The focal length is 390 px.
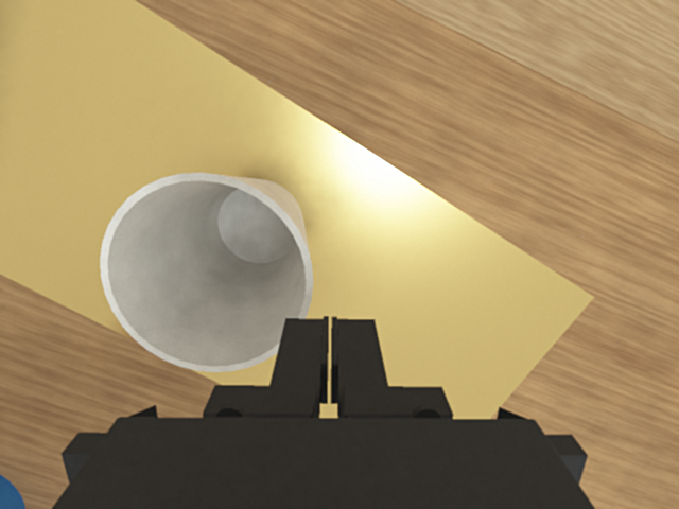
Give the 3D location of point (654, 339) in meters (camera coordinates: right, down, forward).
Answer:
(0.242, 0.066, 0.298)

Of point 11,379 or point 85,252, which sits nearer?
point 85,252

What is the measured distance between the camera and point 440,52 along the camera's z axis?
24.0 centimetres

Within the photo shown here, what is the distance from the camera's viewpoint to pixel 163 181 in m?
0.149

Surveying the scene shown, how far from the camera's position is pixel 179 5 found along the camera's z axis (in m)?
0.232

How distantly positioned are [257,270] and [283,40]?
0.146m

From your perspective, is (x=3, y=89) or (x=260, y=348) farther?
(x=3, y=89)

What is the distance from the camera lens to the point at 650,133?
255mm

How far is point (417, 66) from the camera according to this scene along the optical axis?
9.54 inches

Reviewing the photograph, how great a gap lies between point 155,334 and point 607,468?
1.246 feet

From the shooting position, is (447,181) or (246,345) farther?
(447,181)

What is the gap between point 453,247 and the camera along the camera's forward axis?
10.84 inches

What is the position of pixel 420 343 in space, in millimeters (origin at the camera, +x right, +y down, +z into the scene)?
(62, 68, 296)

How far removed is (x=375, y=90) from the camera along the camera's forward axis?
24.6 cm

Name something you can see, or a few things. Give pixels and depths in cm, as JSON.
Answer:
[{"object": "cup", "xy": [208, 268], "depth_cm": 23.7}]

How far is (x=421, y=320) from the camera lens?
291mm

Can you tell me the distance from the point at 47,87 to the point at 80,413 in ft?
0.799

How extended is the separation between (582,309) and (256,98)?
0.277 meters
